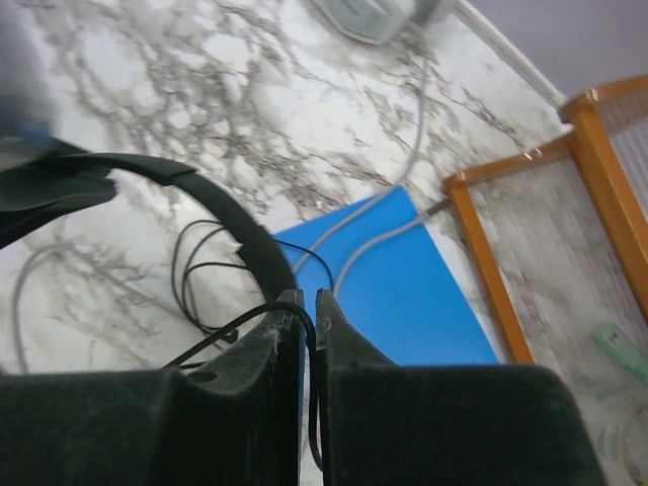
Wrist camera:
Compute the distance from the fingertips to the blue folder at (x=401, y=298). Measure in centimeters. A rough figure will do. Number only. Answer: 26
